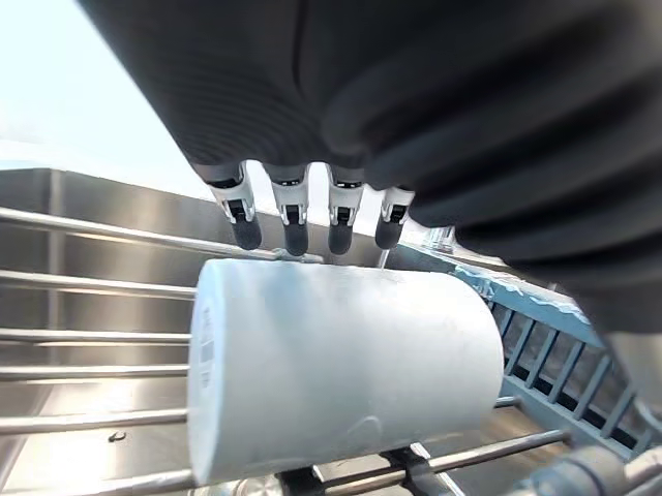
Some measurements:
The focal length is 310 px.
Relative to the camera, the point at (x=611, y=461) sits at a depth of 126 millimeters.
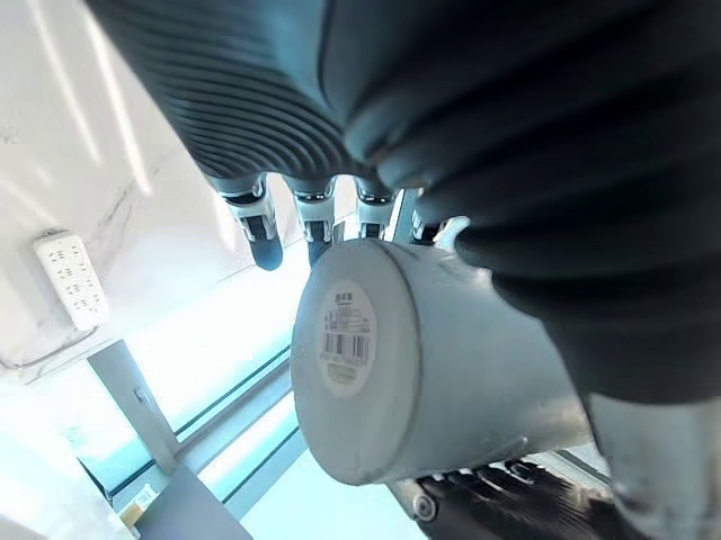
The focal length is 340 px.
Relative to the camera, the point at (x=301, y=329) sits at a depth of 142 millimeters.
